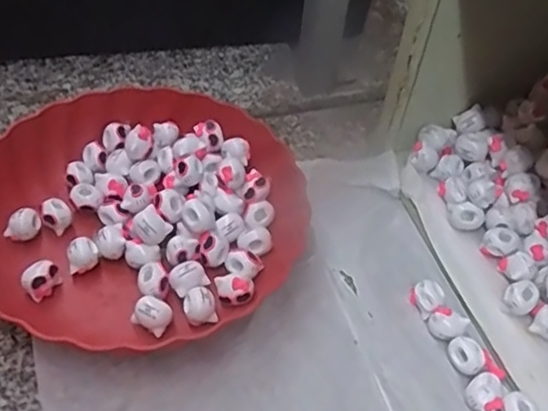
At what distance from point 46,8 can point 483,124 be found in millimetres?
411

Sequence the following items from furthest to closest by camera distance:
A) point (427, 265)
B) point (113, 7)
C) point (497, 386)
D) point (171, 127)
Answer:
1. point (113, 7)
2. point (171, 127)
3. point (427, 265)
4. point (497, 386)

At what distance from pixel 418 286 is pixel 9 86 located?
421 millimetres

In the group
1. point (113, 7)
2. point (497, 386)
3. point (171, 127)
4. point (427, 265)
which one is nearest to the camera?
point (497, 386)

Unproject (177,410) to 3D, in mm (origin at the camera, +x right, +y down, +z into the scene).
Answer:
(-61, 130, 391)

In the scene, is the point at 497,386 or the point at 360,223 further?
the point at 360,223

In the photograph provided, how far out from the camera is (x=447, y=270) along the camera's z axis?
469mm

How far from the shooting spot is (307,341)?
0.43 meters

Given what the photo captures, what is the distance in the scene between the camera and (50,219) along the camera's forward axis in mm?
469

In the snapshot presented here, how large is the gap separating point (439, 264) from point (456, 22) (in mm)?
182

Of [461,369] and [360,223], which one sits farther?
[360,223]

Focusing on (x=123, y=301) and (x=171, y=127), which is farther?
(x=171, y=127)

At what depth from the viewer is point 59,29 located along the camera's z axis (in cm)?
61.1

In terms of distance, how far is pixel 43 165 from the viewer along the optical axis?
1.613ft

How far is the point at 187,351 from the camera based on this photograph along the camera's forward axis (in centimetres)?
41.8

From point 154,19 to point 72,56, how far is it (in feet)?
0.32

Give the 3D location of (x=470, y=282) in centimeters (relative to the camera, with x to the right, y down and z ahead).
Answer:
(14.5, 5.7, 45.9)

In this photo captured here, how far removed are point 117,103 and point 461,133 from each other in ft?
0.96

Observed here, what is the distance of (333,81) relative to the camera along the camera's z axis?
615 mm

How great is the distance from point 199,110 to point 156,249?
0.14 m

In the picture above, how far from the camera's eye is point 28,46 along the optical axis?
62.5 cm

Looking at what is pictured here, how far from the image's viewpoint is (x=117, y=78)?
61.3 centimetres

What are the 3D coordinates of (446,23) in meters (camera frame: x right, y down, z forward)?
(0.127, -0.135, 0.460)
